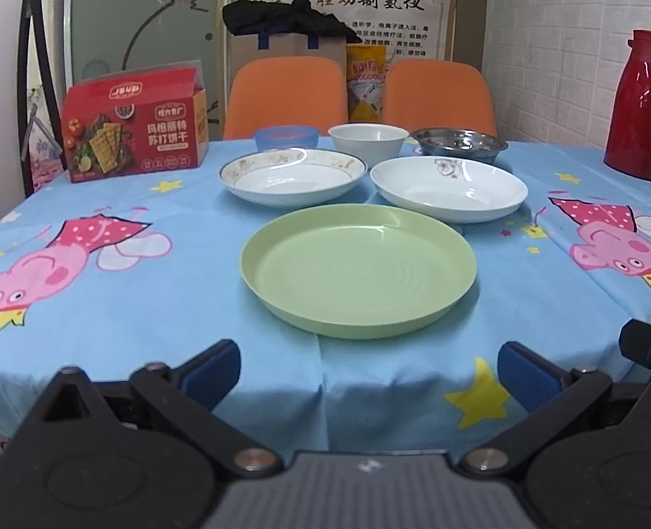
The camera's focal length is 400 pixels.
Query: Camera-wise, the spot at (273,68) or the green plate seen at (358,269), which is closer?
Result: The green plate seen at (358,269)
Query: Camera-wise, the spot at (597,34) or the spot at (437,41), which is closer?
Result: The spot at (597,34)
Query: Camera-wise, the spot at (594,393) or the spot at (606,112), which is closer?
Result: The spot at (594,393)
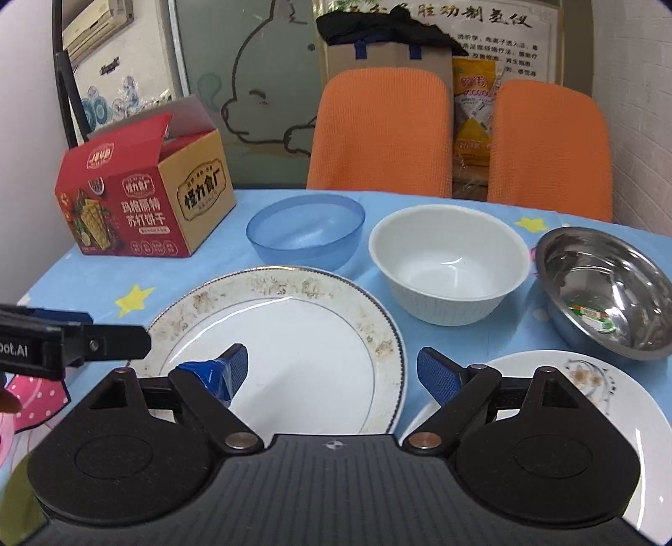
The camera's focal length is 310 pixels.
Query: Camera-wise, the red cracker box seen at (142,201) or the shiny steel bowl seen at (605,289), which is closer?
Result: The shiny steel bowl
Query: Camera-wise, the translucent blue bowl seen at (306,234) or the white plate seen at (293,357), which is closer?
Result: The white plate
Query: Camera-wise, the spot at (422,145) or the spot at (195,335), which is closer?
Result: The spot at (195,335)
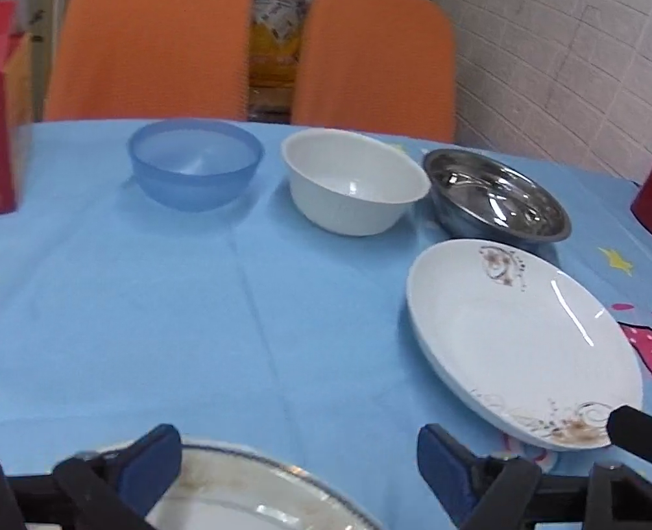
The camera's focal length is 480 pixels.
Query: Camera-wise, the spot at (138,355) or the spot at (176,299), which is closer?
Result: The spot at (138,355)
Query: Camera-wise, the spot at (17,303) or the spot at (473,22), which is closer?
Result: The spot at (17,303)
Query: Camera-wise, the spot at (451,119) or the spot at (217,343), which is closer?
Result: The spot at (217,343)
